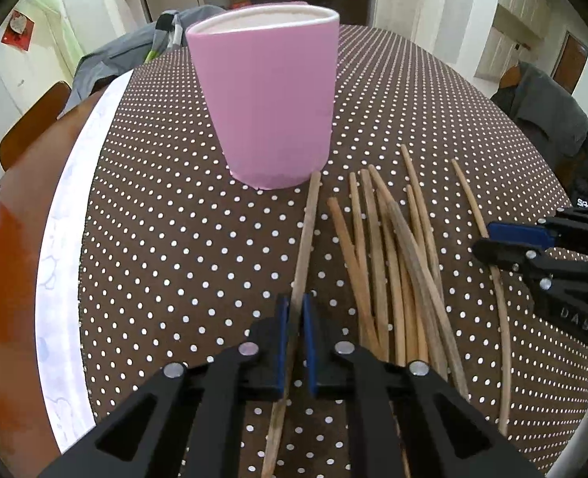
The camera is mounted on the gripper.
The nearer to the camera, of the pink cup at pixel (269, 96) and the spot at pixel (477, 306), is the pink cup at pixel (269, 96).
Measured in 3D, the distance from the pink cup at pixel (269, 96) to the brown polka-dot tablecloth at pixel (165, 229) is 11.6 cm.
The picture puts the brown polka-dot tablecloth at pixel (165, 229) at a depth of 15.5 cm.
